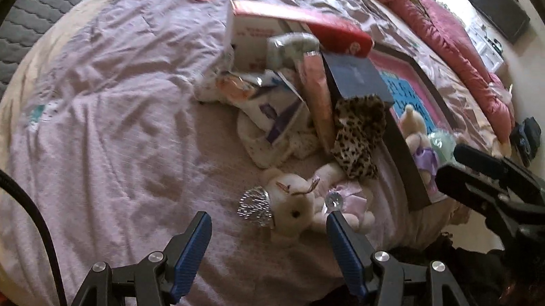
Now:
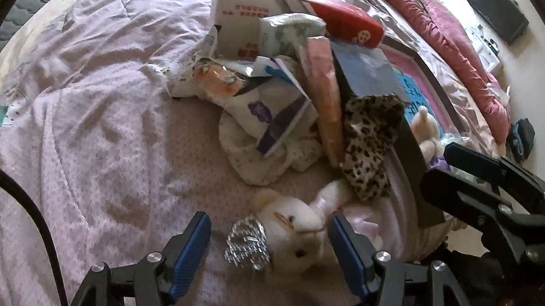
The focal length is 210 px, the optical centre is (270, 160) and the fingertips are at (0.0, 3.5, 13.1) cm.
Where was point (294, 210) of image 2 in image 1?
[292, 181]
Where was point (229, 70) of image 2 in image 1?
[244, 81]
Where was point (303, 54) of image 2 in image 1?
[300, 66]
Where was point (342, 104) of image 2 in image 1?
[333, 105]
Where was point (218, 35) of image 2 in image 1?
[234, 52]
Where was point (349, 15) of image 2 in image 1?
[341, 31]
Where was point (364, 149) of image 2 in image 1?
[350, 137]
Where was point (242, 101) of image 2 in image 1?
[255, 103]
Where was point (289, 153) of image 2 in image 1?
[291, 143]
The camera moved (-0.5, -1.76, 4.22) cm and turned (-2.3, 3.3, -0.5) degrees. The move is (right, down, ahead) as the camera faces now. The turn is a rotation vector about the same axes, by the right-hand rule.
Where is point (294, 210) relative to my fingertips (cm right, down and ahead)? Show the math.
Match in image 1: (292, 181)
Lens distortion: small
Without the rotation = (292, 181) rotated by (2.3, -3.3, 0.5) degrees = (280, 173)
Parallax in y = 173 − 210 = -37 px
Pixels from centre = 173 − 160 = 13 px
Depth = (focal length × move down − pixels from centre × move ahead) / parallax = (210 × (-1.76) − 13 × 4.22) / (-37) = (-369.6 − 54.86) / (-37) = -424.46 / (-37) = 11.5 cm
Right of the camera = (x − centre x) × depth / focal length = (294 − 270) × 11.5 / 210 = 1.3 cm
Down from the camera = (y − centre y) × depth / focal length = (210 − 160) × 11.5 / 210 = 2.7 cm
From the fingertips = (right, down, depth) − fingertips = (1.3, 2.7, 11.5) − (0.0, 3.5, 13.1) = (1.3, -0.8, -1.6) cm
Between the fingers? maybe
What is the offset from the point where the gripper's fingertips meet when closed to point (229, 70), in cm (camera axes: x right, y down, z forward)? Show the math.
Match in image 1: (244, 81)
Lens distortion: small
Without the rotation = (244, 81) rotated by (2.3, -3.3, 0.5) degrees = (232, 70)
Parallax in x = 232 − 229 = 3 px, too small to triangulate
Depth ≈ 12.6 cm
Right of the camera ≈ -2.6 cm
Down from the camera ≈ -5.8 cm
From the fingertips = (right, down, depth) − fingertips = (-2.6, -5.8, 12.6) − (0.0, 3.5, 13.1) = (-2.6, -9.3, -0.5) cm
Between the fingers? no
